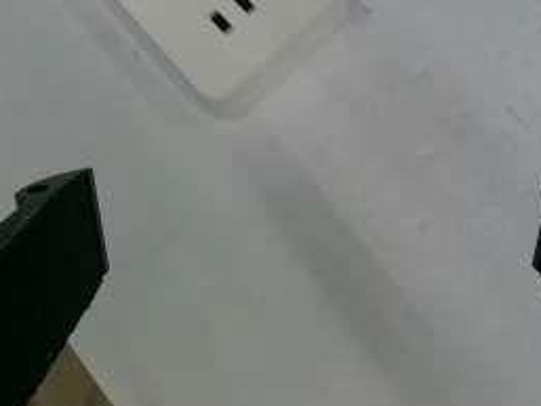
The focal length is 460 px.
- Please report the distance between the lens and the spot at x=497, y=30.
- Roughly 8.6 inches
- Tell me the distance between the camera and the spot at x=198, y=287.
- Roughly 8.8 inches
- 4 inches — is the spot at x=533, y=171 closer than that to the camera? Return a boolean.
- False
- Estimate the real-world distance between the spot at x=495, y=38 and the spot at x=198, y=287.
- Roughly 7.4 inches
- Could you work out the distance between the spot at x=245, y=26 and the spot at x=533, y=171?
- Roughly 5.9 inches
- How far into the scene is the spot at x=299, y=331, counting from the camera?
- Roughly 8.5 inches
